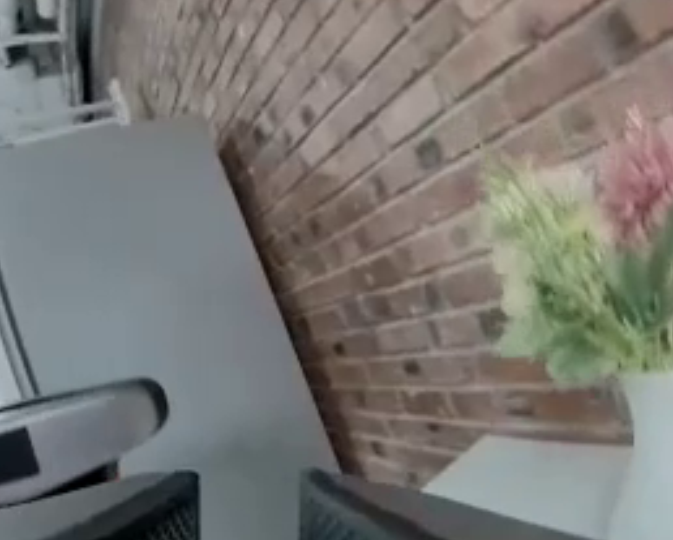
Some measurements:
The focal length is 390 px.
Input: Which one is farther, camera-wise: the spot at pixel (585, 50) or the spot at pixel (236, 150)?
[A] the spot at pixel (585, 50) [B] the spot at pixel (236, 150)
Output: B
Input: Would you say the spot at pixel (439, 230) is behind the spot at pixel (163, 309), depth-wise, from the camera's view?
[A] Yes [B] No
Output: B
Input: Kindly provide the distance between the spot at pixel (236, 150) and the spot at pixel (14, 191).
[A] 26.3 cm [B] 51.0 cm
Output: B
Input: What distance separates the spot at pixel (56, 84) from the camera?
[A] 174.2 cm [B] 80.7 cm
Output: A
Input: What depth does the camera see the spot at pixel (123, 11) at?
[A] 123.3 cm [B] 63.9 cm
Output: A
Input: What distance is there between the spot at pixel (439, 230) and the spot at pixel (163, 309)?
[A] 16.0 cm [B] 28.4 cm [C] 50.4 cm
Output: C
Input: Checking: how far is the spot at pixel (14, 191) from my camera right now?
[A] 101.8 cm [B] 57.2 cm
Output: B
